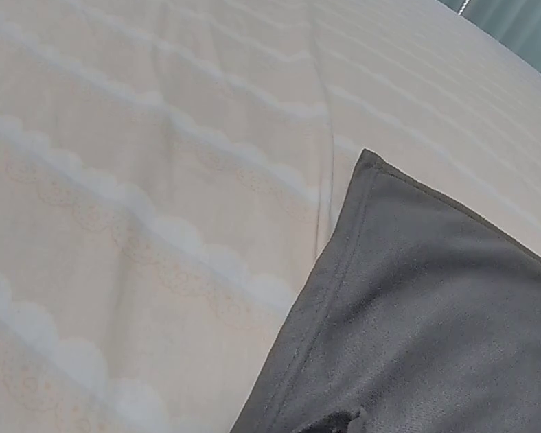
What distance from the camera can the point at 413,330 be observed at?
0.545ft

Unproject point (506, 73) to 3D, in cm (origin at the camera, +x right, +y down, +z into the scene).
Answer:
(50.2, -34.0, 66.1)

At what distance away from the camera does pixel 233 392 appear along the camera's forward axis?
13.8cm

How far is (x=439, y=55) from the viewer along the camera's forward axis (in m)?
0.537

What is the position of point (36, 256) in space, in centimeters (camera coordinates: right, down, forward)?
(-11.0, 1.5, 15.6)

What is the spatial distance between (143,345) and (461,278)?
0.182 metres

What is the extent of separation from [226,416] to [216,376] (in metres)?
0.017

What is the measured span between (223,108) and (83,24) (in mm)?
174

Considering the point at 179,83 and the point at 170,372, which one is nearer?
the point at 170,372

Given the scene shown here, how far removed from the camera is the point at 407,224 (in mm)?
214

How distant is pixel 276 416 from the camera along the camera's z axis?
129 millimetres

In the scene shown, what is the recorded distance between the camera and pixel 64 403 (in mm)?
120

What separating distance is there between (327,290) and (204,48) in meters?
0.256

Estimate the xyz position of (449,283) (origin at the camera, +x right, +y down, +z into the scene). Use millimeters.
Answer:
(106, 39, 192)

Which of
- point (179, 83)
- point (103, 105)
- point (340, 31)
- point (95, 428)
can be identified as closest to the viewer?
point (95, 428)

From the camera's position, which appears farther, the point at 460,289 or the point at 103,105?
the point at 103,105

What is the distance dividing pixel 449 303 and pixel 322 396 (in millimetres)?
98

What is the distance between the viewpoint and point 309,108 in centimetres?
28.8

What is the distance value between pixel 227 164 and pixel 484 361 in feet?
0.633

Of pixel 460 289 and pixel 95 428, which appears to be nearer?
pixel 95 428

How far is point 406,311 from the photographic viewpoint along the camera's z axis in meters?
0.172

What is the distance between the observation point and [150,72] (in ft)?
0.896

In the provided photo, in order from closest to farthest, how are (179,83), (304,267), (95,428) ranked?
(95,428) → (304,267) → (179,83)
